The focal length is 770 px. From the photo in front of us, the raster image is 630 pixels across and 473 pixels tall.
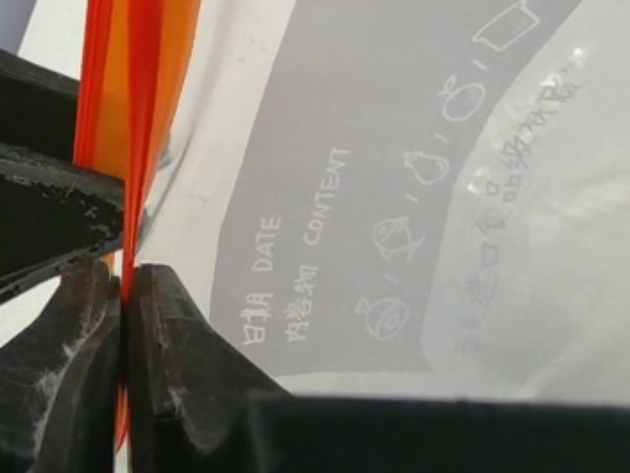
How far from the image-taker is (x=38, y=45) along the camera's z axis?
0.668 meters

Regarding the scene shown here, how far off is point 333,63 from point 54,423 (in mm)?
341

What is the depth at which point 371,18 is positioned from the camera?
38.6 centimetres

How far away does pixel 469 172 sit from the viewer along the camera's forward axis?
1.179 ft

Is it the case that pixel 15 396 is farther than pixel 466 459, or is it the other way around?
pixel 15 396

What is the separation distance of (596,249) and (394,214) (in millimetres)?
82

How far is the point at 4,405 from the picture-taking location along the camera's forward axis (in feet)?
0.240

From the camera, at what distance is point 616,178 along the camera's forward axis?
0.331 metres

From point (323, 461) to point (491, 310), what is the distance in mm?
315

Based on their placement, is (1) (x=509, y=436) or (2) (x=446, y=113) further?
(2) (x=446, y=113)

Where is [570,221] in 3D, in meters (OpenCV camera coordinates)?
(0.098, -0.007, 0.337)

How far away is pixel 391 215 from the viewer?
369 mm

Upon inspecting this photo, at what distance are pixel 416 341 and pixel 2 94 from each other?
0.218 meters

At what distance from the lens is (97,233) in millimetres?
168

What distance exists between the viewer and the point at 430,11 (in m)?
0.376

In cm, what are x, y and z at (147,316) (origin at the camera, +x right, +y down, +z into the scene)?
(-2.4, 1.2, 11.0)

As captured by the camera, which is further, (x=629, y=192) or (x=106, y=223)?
(x=629, y=192)
